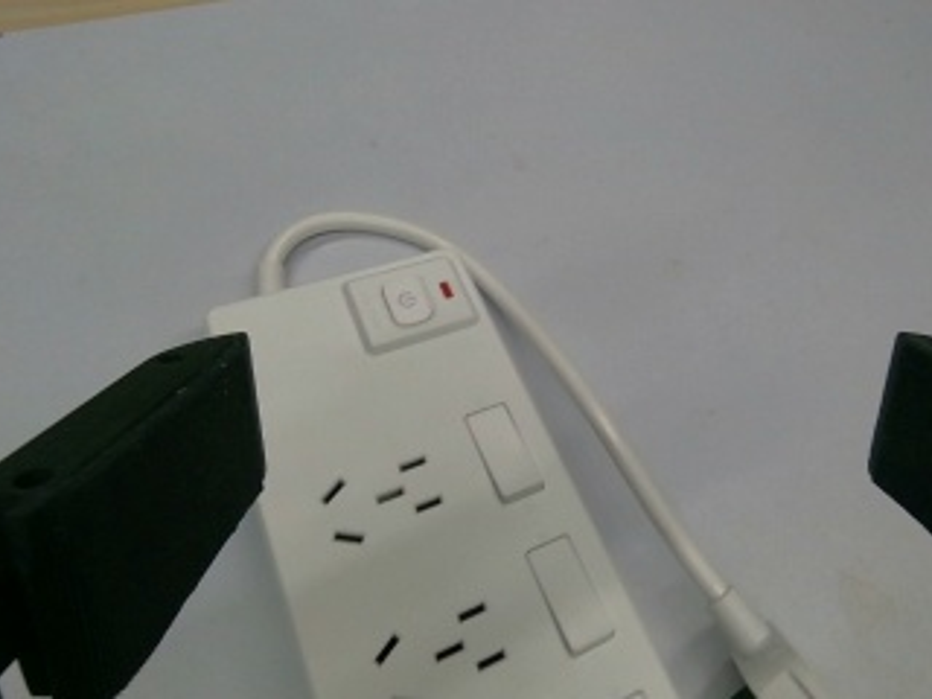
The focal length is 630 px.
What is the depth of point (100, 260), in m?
0.22
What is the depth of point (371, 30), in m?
0.30
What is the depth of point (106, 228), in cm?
22.9
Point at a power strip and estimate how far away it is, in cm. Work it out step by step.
Location: (458, 598)
Endpoints: (275, 552), (563, 468)
Size in pixels = √((563 - 275)² + (552 - 468)²) = 300 px
True size ≈ 8.3 cm
Depth = focal length × true size / size in pixels = 630 × 8.3 / 300 = 17.4 cm
